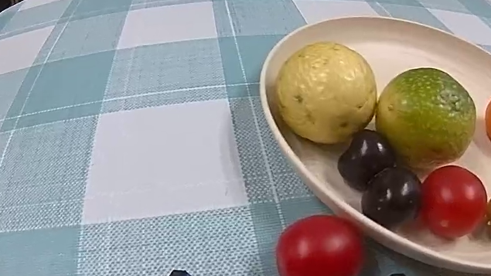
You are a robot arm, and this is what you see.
Q1. To be placed on the green-and-yellow citrus, does the loose cherry tomato at <320, 253> have to go down or up in the frame?
1. up
2. down
A1. 1

Q2. quick one: does the green-and-yellow citrus move right or left to get to the loose cherry tomato at <320, 253>?
1. right
2. left
A2. 2

Q3. i need to know: does the green-and-yellow citrus go farther from the camera or closer to the camera when it's moved to the cream oval plate at <413, 30>?
1. closer
2. farther
A3. 2

Q4. which way does the loose cherry tomato at <320, 253> need to move to get to the cream oval plate at <413, 30>? left or right?
1. left
2. right
A4. 2

Q5. I'm trying to figure out the layout here. Is the pale yellow guava-like fruit at <326, 91> on the left or the right of the green-and-yellow citrus in the photo?
1. right
2. left
A5. 2

Q6. In the robot's view, is the pale yellow guava-like fruit at <326, 91> narrower than 3 inches?
1. Yes
2. No
A6. 1

Q7. If the cream oval plate at <413, 30> were pushed to the loose cherry tomato at <320, 253>, would it move closer to the viewer or farther from the viewer?
1. closer
2. farther
A7. 1

